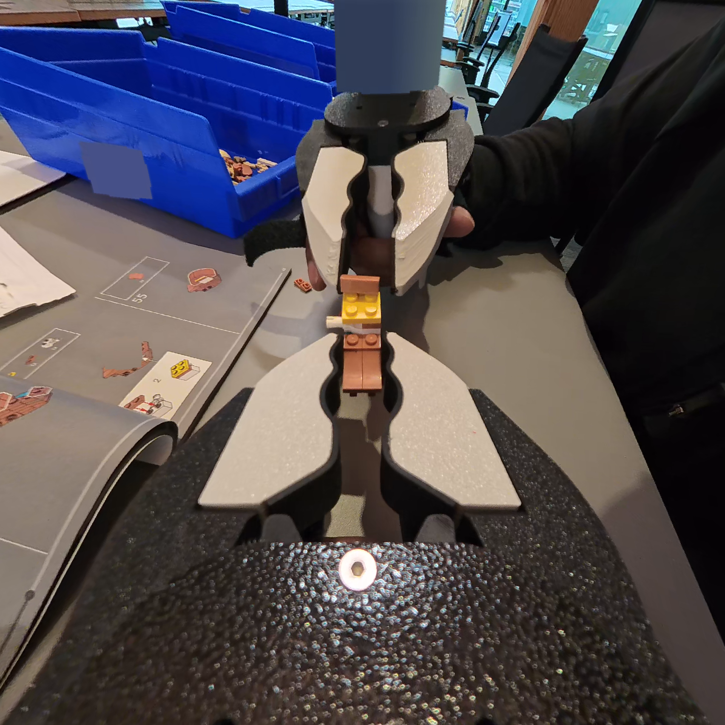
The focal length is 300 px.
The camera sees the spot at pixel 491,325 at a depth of 11 in.
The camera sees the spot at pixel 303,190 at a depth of 6 in.
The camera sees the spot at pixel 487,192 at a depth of 12 in.
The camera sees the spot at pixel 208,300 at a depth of 10 in.
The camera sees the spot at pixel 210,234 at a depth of 12 in.
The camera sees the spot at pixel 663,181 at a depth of 10 in.
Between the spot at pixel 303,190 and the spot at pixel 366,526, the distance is 7 in.
